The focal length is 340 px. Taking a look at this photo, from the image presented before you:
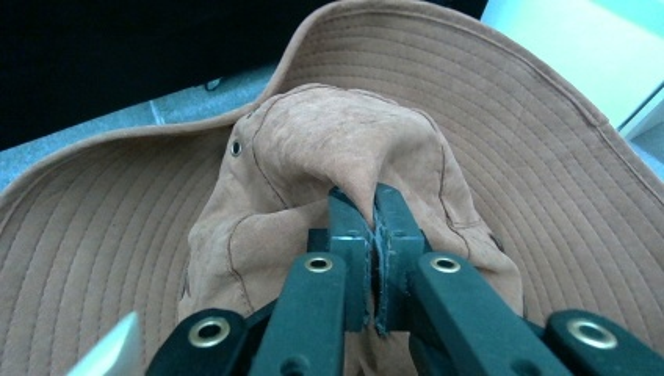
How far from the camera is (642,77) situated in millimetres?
1113

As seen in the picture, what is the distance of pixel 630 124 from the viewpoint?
3.946 ft
